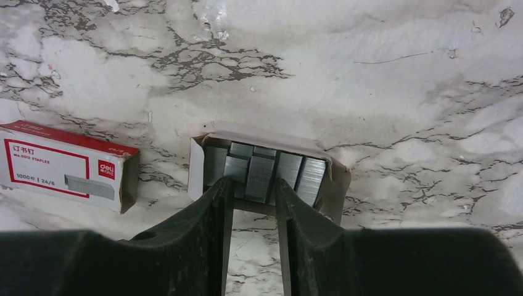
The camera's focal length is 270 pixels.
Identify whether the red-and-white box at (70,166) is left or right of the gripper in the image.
Left.
